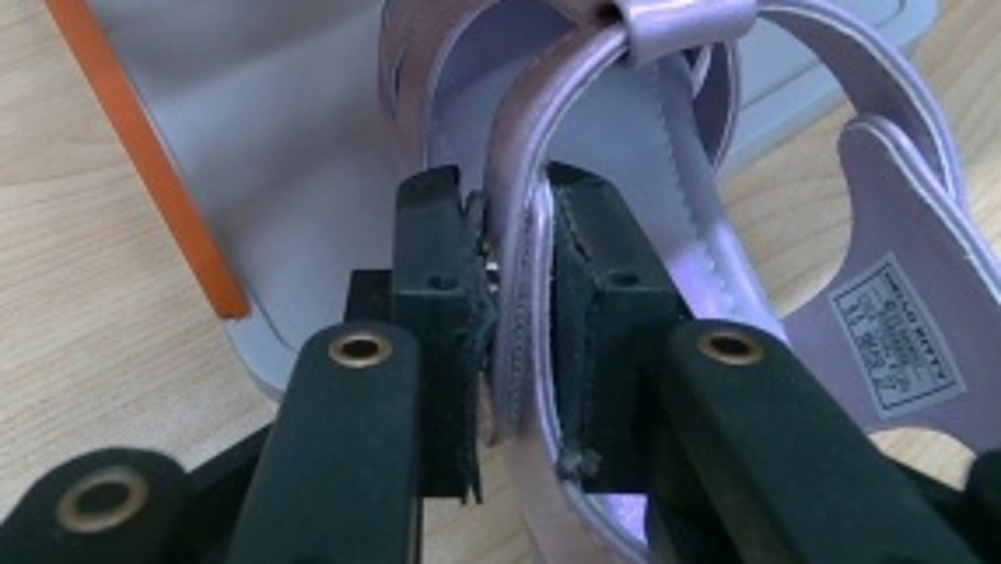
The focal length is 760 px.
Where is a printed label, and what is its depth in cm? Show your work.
Location: (890, 331)
Edge pixels: (864, 273), (924, 404)
Size in pixels = √((924 − 864)² + (404 − 273)²) = 144 px
True size ≈ 2.1 cm
Depth = focal length × true size / size in pixels = 760 × 2.1 / 144 = 11.1 cm
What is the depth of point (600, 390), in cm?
7.8
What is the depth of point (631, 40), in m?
0.091
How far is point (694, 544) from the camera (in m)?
0.065
